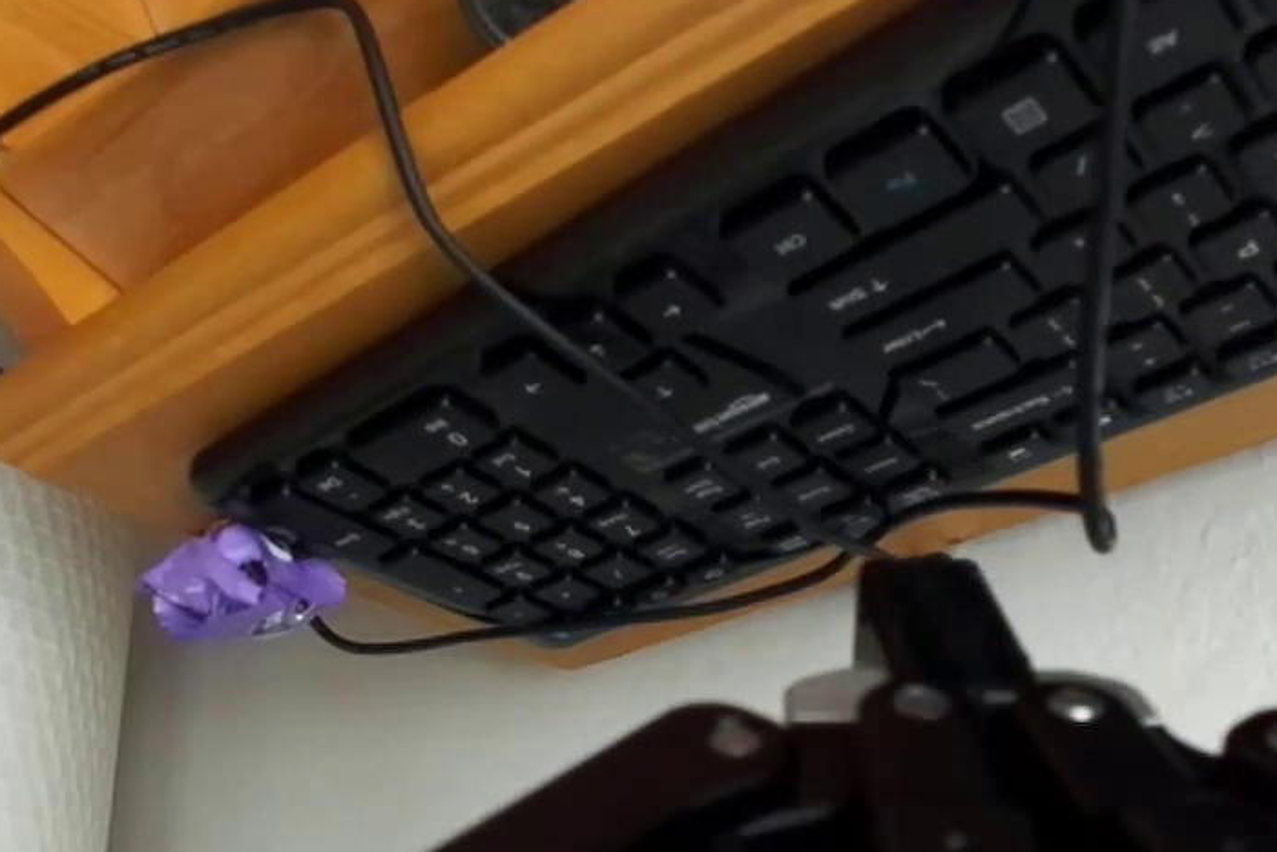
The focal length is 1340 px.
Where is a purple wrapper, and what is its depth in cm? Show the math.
Pixel: (234, 588)
Edges: (237, 523), (245, 638)
Apparent size = sqrt((245 - 237)^2 + (638 - 523)^2) = 115 px
True size ≈ 2.9 cm
Distance from the camera = focal length * true size / apparent size = 1340 * 2.9 / 115 = 33.8 cm
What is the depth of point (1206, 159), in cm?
23.6
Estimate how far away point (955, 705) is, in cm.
12.8
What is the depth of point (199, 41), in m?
0.280
